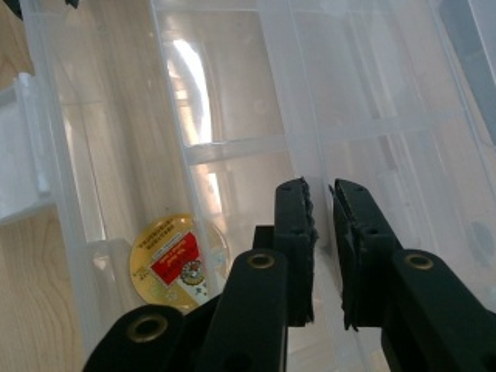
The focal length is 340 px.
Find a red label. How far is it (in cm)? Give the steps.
Pixel: (182, 253)
Opposite edges: (158, 276), (195, 241)
Apparent span = sqrt((195 - 158)^2 + (276 - 241)^2) = 51 px
Actual span: about 3.4 cm
Depth = focal length * actual span / apparent span = 340 * 3.4 / 51 = 22.7 cm
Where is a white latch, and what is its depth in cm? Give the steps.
Pixel: (5, 118)
Opposite edges: (1, 90), (13, 219)
Apparent span = sqrt((13 - 1)^2 + (219 - 90)^2) = 130 px
Actual span: about 6.9 cm
Depth = focal length * actual span / apparent span = 340 * 6.9 / 130 = 18.0 cm
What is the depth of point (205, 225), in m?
0.26
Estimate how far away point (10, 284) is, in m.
0.22
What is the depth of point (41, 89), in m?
0.17
